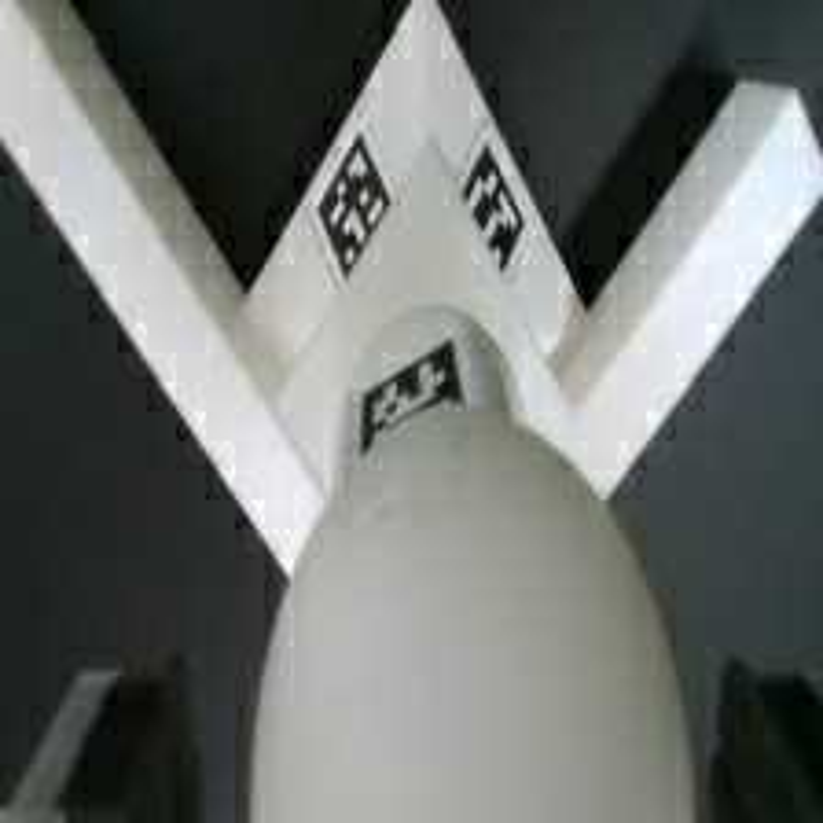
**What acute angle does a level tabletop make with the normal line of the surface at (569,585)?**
31°

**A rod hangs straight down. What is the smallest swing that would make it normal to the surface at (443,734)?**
43°

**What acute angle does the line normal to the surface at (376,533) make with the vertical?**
71°

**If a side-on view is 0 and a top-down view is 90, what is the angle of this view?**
69°

